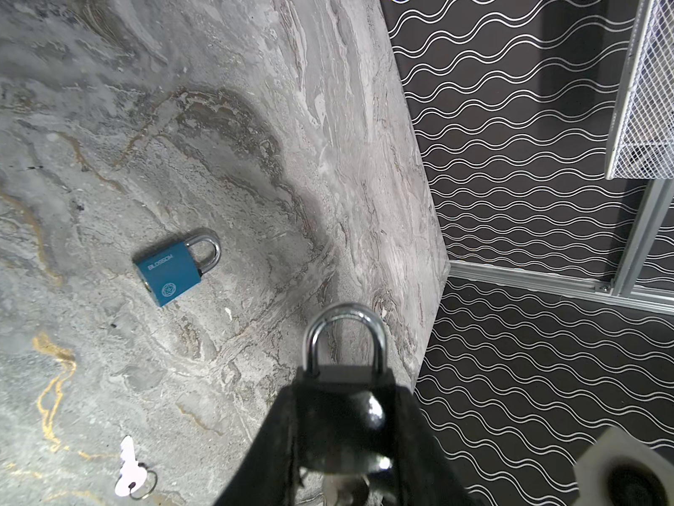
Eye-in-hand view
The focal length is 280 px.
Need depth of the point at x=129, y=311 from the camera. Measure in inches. Approximately 8.5 inches.
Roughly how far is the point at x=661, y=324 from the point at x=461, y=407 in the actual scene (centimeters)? Approximately 46.6 centimeters.
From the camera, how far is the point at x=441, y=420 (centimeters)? Approximately 69.6 centimeters.
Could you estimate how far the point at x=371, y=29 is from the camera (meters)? Approximately 0.409 meters.
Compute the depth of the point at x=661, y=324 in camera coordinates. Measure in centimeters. Approximately 60.0 centimeters.
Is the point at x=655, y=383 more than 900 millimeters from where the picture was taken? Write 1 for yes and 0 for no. 0
